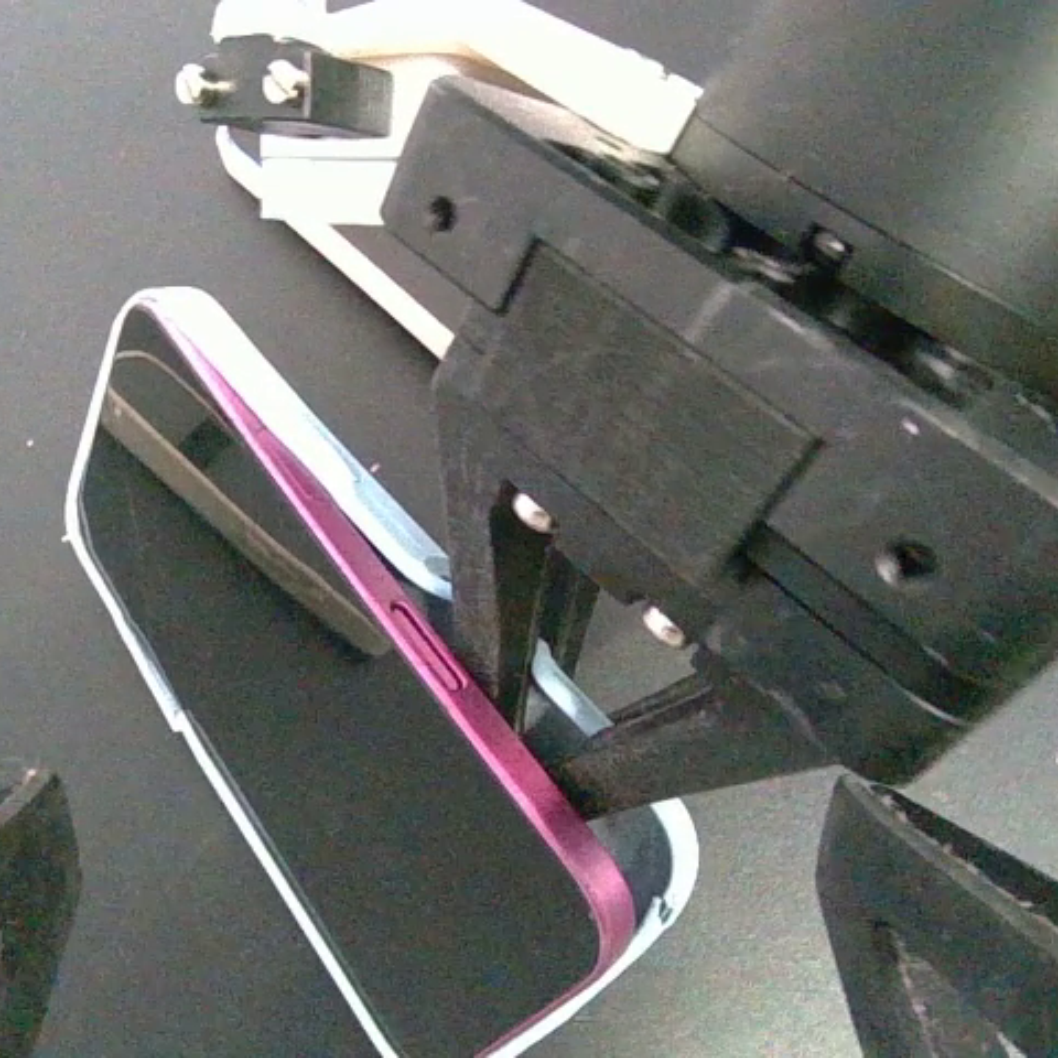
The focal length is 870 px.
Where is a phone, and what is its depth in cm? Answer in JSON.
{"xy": [461, 904], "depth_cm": 13.4}
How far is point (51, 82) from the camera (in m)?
0.296
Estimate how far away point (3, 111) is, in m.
0.289
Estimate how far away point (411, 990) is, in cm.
14.8
